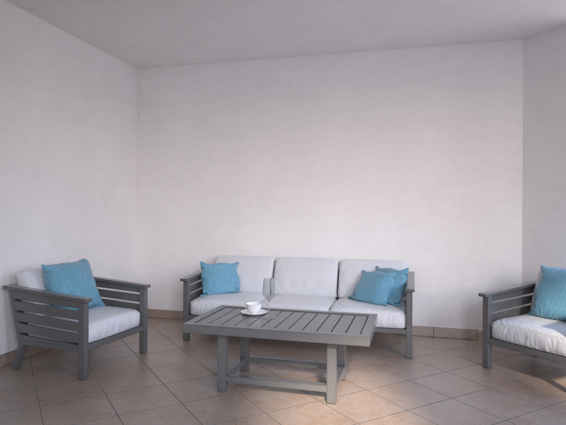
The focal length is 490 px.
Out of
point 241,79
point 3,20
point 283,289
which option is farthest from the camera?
point 241,79

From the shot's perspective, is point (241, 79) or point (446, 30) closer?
point (446, 30)

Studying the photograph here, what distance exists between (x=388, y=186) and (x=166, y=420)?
3.13 m

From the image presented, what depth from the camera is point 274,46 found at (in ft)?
16.2

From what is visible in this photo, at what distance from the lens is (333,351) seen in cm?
317

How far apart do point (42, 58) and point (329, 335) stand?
3404mm

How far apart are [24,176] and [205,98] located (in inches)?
85.1

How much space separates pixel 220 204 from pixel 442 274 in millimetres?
2465

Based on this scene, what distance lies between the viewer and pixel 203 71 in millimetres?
5526

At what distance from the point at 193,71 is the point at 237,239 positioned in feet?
6.45

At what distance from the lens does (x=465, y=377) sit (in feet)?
12.1

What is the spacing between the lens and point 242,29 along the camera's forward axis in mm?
4481

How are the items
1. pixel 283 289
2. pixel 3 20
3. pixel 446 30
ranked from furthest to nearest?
pixel 283 289, pixel 446 30, pixel 3 20

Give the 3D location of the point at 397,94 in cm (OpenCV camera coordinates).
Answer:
(116, -120, 498)

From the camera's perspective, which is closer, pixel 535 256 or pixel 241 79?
pixel 535 256

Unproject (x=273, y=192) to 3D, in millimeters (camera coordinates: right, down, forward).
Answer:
(-105, -219, 5318)

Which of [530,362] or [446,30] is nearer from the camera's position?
[530,362]

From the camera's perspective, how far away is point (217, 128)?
548 centimetres

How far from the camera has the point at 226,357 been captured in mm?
3375

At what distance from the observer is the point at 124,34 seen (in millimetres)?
4625

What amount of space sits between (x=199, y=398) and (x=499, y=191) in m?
3.35

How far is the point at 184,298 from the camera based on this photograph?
185 inches

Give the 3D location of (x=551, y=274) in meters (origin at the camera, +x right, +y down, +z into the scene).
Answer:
(2.15, 0.49, 3.91)
